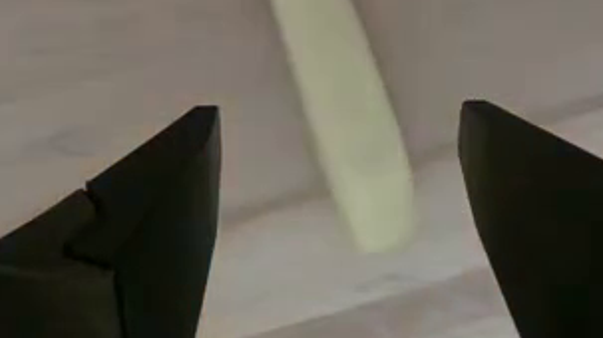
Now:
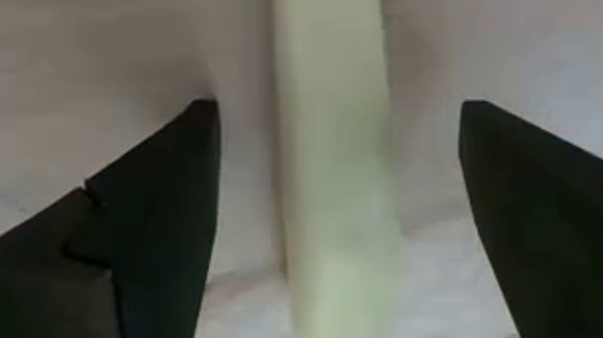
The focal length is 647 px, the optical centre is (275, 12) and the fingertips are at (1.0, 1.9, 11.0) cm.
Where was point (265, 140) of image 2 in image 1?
[288, 87]
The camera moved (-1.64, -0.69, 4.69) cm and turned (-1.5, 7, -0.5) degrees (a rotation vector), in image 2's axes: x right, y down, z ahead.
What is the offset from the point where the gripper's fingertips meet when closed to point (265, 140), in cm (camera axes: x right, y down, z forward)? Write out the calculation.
In image 1: (288, 87)
Lens distortion: small
Corrected for the turn = (288, 87) rotated by (1.5, -7, 0.5) degrees = (208, 70)
Shift in y = 70 - 140 = -70 px
Pixels from centre = 70 - 12 = 58 px
Depth = (focal length * move down - pixels from centre * move ahead) / shift = (647 * (-0.69) - 58 * 4.69) / (-70) = (-446.43 - 272.02) / (-70) = -718.45 / (-70) = 10.3 cm
Right of the camera = (x - centre x) * depth / focal length = (265 - 275) * 10.3 / 647 = -0.2 cm
Down from the camera = (y - centre y) * depth / focal length = (140 - 12) * 10.3 / 647 = 2.0 cm
Offset = (right, down, depth) - fingertips = (-0.2, 2.0, 10.3) - (1.0, 1.9, 11.0) = (-1.2, 0.1, -0.7) cm
Between the fingers? yes
